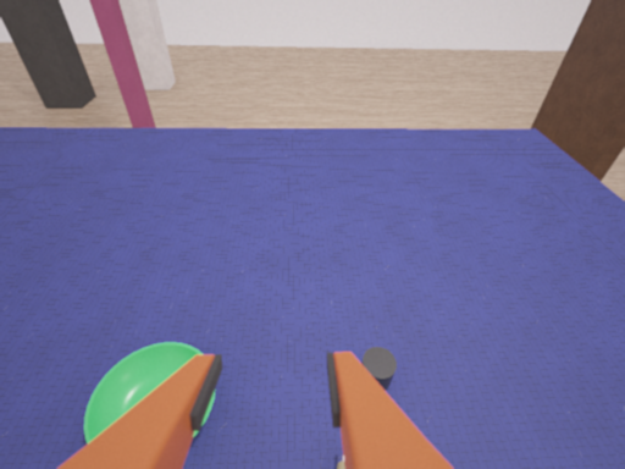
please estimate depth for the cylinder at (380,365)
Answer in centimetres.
38.7
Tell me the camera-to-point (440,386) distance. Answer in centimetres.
40.9
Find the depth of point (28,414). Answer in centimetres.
37.4
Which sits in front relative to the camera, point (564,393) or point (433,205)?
point (564,393)
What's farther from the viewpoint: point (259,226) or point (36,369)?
point (259,226)
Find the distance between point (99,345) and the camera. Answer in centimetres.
43.8
